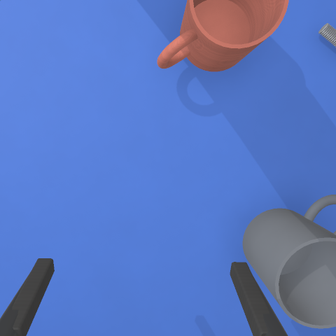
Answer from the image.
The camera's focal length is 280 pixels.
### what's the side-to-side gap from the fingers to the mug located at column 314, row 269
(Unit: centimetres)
Right by 18.7 centimetres

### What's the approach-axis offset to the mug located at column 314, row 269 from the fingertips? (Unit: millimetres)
127 millimetres

